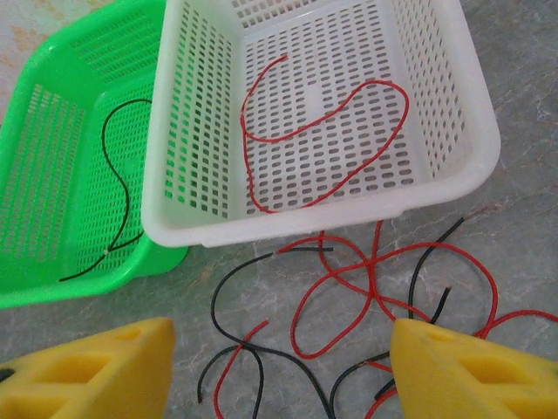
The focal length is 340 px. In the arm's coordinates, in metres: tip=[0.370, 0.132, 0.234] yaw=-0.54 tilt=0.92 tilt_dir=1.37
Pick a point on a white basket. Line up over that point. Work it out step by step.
White basket: pixel (323, 217)
Spot straight below the gripper: (388, 344)
Gap right in the image ~ -0.019 m
Gap up in the image ~ 0.075 m
Image right, in the arm's axes = (cos(yaw), sin(yaw)) = (cos(-0.54), sin(-0.54)) = (0.858, -0.514)
Image up, in the arm's axes = (-sin(yaw), cos(yaw)) = (0.514, 0.858)
Move = gap right * image right + gap up * image up = -0.019 * (0.858, -0.514) + 0.075 * (0.514, 0.858) = (0.022, 0.074) m
New position = tip + move = (0.370, 0.132) + (0.022, 0.074) = (0.392, 0.206) m
Length of the move = sqrt(0.022**2 + 0.074**2) = 0.077 m
Already lined up (within 0.02 m)? 0.077 >= 0.02, so no
